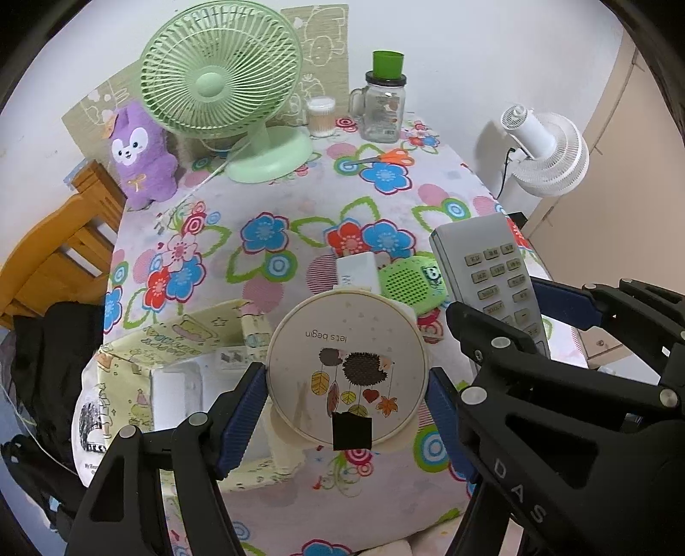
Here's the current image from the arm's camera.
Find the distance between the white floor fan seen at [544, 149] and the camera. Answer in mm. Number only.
472

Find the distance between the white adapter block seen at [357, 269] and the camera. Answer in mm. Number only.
297

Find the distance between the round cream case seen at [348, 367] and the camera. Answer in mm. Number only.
113

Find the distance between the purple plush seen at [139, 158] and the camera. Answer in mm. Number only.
311

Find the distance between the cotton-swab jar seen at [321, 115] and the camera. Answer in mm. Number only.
409

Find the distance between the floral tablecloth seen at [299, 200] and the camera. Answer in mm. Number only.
383

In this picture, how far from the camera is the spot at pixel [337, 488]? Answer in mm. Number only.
227

